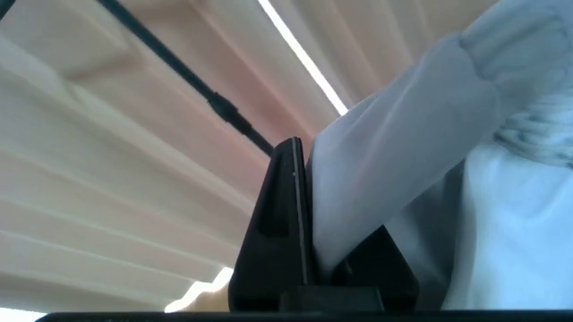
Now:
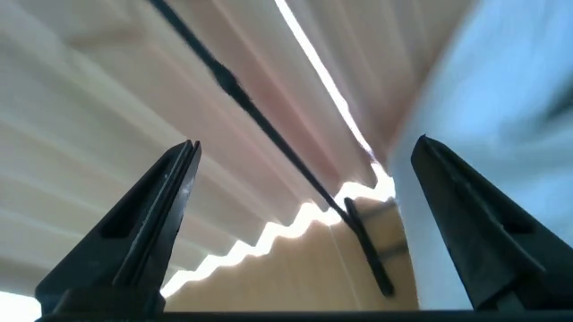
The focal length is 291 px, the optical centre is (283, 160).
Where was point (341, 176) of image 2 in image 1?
hidden
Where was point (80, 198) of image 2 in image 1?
[89, 219]
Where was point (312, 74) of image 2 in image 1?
[314, 89]
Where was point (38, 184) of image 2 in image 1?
[48, 209]
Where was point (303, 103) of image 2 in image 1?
[306, 117]
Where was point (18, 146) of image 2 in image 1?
[26, 175]
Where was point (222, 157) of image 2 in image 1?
[227, 174]
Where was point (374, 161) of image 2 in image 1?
hidden
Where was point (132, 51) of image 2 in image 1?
[130, 79]
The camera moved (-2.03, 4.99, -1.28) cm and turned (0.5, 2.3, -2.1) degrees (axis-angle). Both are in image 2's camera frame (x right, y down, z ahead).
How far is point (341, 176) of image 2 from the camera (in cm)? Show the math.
In image 1: hidden, so can't triangulate
Depth by eye ~ 103.6 cm
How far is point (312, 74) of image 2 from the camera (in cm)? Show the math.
In image 1: (314, 89)
Lens distortion: small
Without the rotation = (314, 89) rotated by (-0.5, -2.3, 2.1) degrees = (305, 93)
Parallax in y = 93 - 74 = 19 px
Pixels from centre = 93 - 160 = -67 px
Depth = (focal length * move down - pixels from centre * move ahead) / parallax = (291 * 4.99 - (-67) * (-1.28)) / 19 = (1452.09 - 85.76) / 19 = 1366.33 / 19 = 71.9 cm
